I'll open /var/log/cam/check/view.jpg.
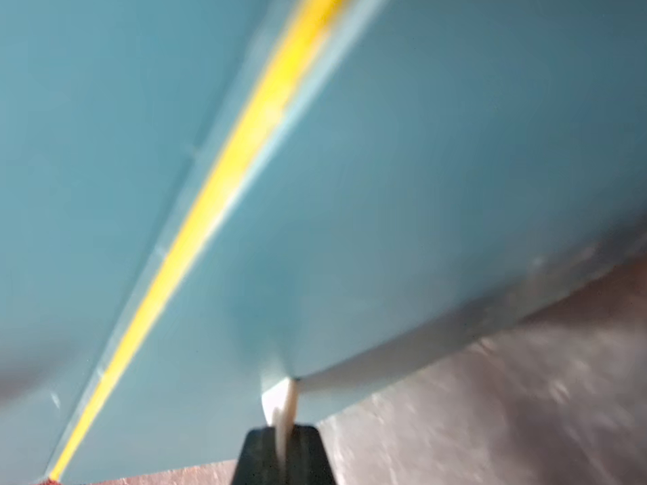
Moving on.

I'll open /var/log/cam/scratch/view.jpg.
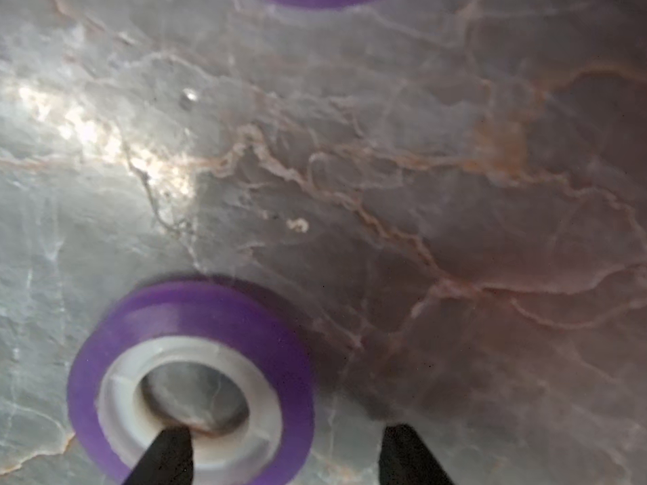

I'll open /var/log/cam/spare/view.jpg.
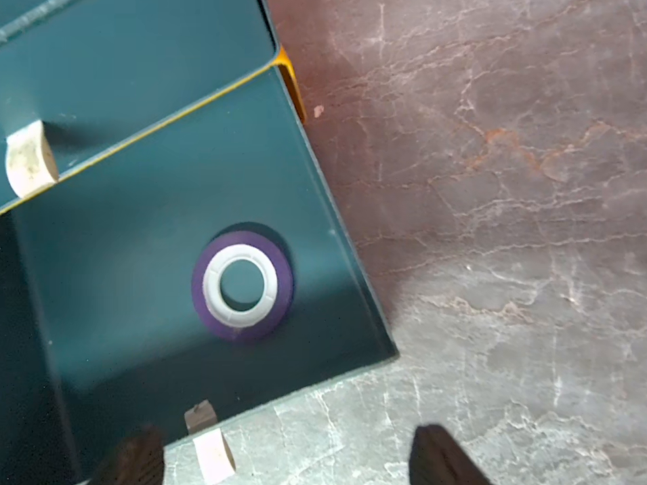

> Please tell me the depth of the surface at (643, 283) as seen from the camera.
About 9.2 inches.
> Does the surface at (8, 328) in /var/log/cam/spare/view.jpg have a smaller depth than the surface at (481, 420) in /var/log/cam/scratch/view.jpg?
No.
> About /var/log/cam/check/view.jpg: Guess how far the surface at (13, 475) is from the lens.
About 5.0 inches.
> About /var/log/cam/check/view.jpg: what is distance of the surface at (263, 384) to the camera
About 4.3 inches.
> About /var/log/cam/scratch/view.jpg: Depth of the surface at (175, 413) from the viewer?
About 4.3 inches.
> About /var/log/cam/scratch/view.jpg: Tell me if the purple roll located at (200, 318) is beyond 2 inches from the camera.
Yes.
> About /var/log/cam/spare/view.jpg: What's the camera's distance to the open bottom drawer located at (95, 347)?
About 9.9 inches.
